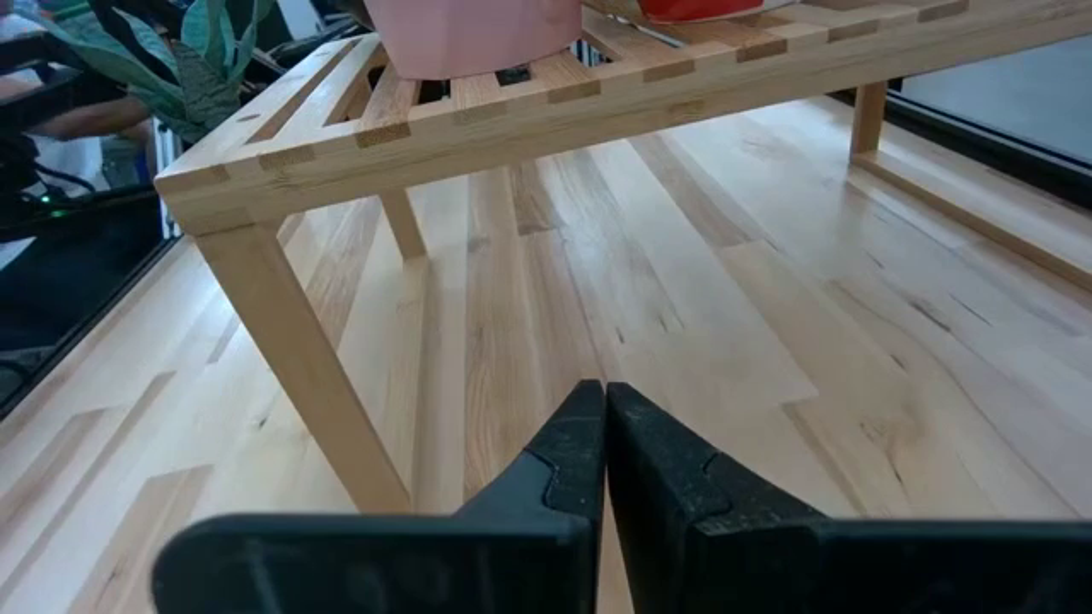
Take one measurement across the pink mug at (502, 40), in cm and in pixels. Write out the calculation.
Physical size ≈ 7.1 cm
Edges: (383, 40), (574, 40)
Apparent size = 574 - 383 = 191 px
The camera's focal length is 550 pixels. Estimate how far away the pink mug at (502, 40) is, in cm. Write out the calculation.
Distance = focal length · physical size / apparent size = 550 · 7.1 / 191 = 20.4 cm
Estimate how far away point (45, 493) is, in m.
0.330
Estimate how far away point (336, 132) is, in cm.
16.5
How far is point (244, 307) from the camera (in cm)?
18.6
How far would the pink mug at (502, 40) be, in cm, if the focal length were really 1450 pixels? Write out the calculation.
Distance = focal length · physical size / apparent size = 1450 · 7.1 / 191 = 53.9 cm
